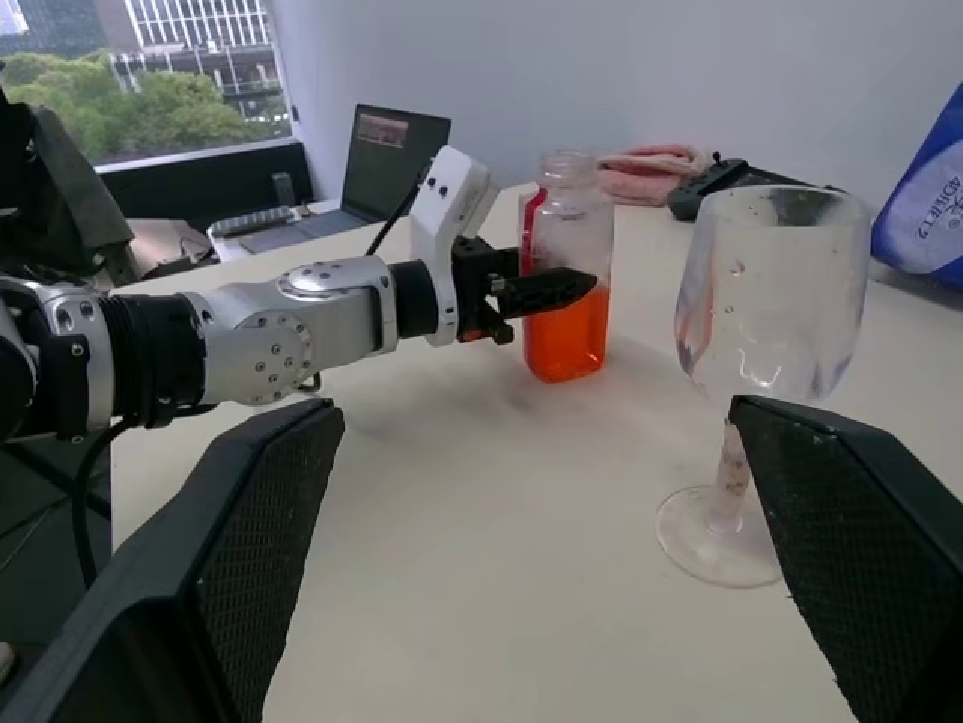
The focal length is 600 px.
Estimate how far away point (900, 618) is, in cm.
6.4
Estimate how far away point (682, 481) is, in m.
0.336
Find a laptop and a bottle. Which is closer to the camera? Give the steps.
Laptop: at (393, 142), depth ≈ 99.4 cm
Bottle: at (569, 217), depth ≈ 36.2 cm
Comparison: 36.2 < 99.4
Closer to the camera: bottle
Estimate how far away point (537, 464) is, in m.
0.358
